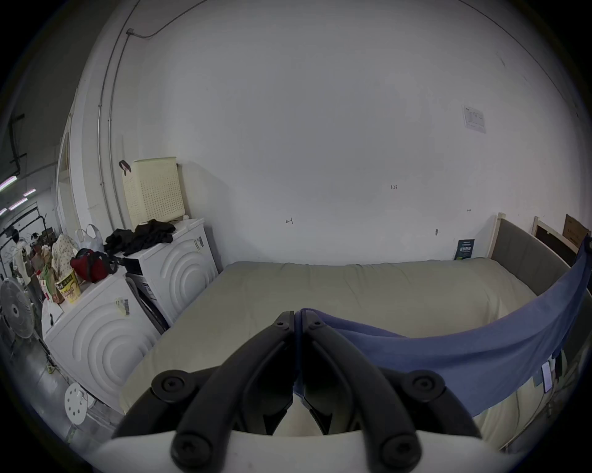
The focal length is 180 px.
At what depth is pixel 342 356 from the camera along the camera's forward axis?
0.061 m

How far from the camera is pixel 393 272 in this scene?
917 mm

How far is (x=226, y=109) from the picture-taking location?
910 mm

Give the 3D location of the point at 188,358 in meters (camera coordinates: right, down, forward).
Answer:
(-0.426, 0.481, 0.498)

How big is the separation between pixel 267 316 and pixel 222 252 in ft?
2.703

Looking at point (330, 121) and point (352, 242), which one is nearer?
point (330, 121)

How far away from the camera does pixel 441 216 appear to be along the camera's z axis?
0.881 meters

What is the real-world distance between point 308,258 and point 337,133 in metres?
0.818

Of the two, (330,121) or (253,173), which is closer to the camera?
(330,121)

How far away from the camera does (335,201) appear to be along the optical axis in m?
1.017

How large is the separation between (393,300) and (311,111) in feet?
3.590

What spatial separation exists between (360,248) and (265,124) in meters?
0.990

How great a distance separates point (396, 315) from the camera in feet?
2.059

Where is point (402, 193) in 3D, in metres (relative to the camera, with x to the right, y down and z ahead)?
(0.631, -0.262, 0.901)

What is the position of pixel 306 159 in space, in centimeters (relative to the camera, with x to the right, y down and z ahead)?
(6.1, -45.1, 95.8)

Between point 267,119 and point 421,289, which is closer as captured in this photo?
point 421,289

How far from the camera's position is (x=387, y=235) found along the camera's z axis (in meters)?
1.015

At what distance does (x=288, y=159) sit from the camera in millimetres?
976

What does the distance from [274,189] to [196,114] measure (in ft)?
2.857

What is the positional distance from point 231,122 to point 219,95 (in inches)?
9.95

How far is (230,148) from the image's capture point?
1014mm
